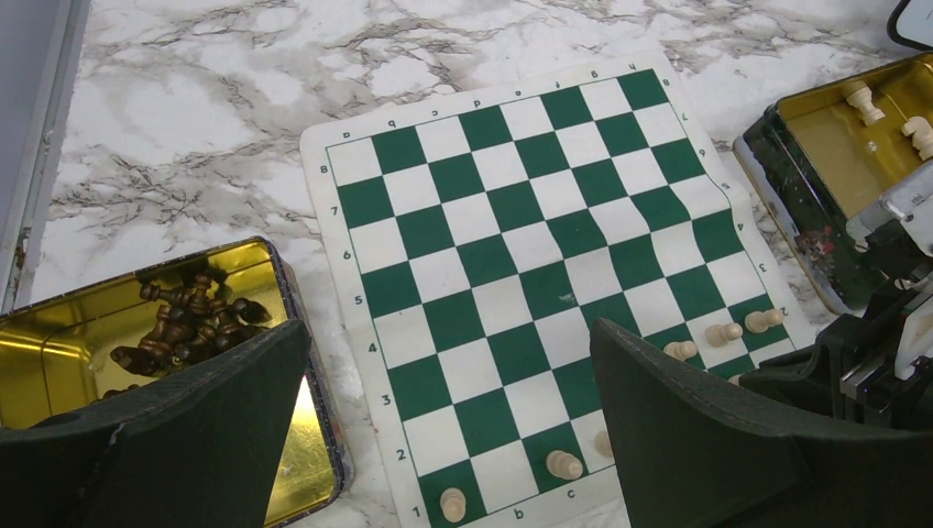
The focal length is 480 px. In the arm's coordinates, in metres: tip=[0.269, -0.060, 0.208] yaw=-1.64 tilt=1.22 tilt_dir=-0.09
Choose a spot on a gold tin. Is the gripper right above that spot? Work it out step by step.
Gold tin: at (63, 332)
Where the gripper would land: (437, 391)
Gap right in the image ~ -0.248 m
Gap up in the image ~ 0.035 m
Image right, in the arm's axes = (cos(yaw), sin(yaw)) = (cos(-1.64), sin(-1.64)) = (-0.069, -0.998)
Image up, in the arm's axes = (-sin(yaw), cos(yaw)) = (0.998, -0.069)
Move = gap right * image right + gap up * image up = -0.248 * (-0.069, -0.998) + 0.035 * (0.998, -0.069) = (0.052, 0.245) m
Target = tip + move = (0.269, -0.060) + (0.052, 0.245) = (0.321, 0.185) m
Distance to move = sqrt(0.052**2 + 0.245**2) = 0.250 m
Lined up (within 0.02 m)? 0.250 >= 0.02, so no
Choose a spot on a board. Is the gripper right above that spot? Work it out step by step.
Board: at (533, 208)
Where the gripper would land: (437, 391)
Gap right in the image ~ 0.072 m
Gap up in the image ~ 0.140 m
Image right, in the arm's axes = (cos(yaw), sin(yaw)) = (cos(-1.64), sin(-1.64)) = (-0.069, -0.998)
Image up, in the arm's axes = (-sin(yaw), cos(yaw)) = (0.998, -0.069)
Move = gap right * image right + gap up * image up = 0.072 * (-0.069, -0.998) + 0.140 * (0.998, -0.069) = (0.135, -0.082) m
Target = tip + move = (0.269, -0.060) + (0.135, -0.082) = (0.404, -0.142) m
Distance to move = sqrt(0.135**2 + (-0.082)**2) = 0.158 m
Lined up (within 0.02 m)? 0.158 >= 0.02, so no
